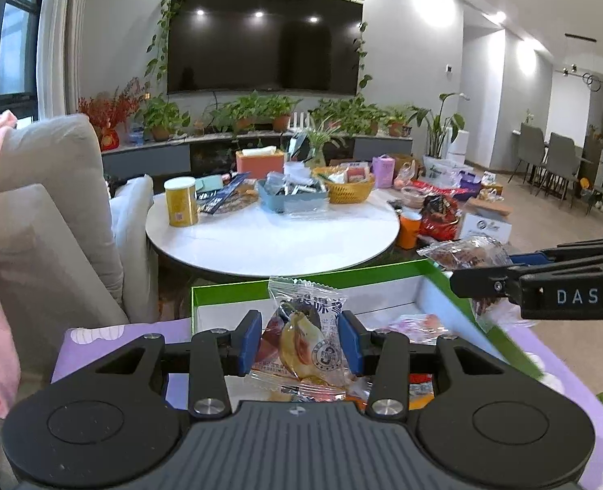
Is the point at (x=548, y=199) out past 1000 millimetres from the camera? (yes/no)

yes

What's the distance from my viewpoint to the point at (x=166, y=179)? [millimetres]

I'd estimate 2022 millimetres.

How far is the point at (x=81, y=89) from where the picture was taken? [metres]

Roughly 1.645 metres.

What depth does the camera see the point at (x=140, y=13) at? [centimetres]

The point at (x=140, y=13) sits about 155.7 centimetres away.

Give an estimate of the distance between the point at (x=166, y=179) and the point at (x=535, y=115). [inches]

That's roughly 209.5 inches.

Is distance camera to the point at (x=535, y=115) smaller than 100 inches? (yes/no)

no

